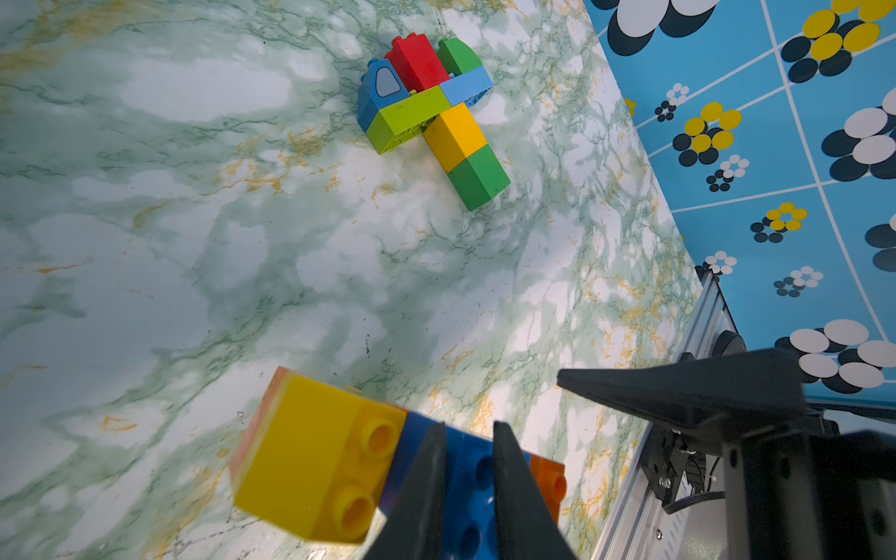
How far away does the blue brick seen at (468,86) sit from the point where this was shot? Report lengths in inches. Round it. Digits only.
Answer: 11
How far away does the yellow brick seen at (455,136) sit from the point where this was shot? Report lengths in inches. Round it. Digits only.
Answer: 10
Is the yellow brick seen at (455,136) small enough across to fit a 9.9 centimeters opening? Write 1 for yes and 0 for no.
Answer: 1
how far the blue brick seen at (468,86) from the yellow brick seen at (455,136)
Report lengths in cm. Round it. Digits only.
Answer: 5
